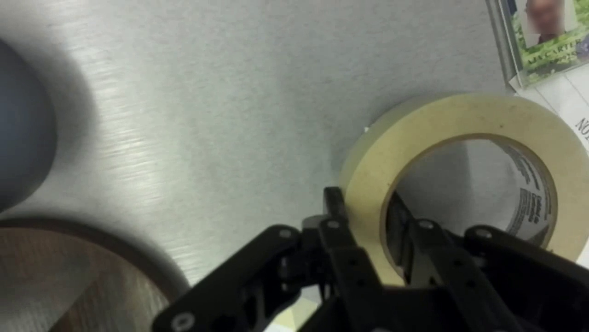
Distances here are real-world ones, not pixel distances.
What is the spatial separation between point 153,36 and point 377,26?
0.111 meters

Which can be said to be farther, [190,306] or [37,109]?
[37,109]

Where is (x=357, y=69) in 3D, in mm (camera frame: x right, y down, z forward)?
(32, -51, 176)

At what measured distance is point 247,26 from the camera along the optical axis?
0.547 ft

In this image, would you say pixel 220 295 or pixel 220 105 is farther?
pixel 220 105

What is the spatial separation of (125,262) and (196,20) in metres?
0.134

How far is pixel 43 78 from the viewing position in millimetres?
168

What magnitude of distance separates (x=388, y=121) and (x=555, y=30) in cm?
10.0

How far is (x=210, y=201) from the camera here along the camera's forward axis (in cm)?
19.3

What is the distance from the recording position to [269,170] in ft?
0.623

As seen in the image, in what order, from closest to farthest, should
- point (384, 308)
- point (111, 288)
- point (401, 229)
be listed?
point (384, 308) → point (401, 229) → point (111, 288)

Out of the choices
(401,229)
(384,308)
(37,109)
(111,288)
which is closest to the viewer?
(384,308)

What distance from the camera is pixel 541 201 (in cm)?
15.9

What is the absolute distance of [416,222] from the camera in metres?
0.126

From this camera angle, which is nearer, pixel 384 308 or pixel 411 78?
pixel 384 308

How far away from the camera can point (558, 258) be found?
0.343 ft

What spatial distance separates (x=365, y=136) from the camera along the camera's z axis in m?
0.159

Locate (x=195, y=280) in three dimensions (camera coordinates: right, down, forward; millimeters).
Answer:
(-61, 70, 207)

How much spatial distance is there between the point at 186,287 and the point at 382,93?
0.163m

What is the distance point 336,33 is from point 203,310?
5.54 inches

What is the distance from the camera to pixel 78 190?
0.186m

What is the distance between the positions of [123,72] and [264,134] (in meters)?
0.077

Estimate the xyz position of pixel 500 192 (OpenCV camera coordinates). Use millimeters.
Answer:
(124, 16, 204)
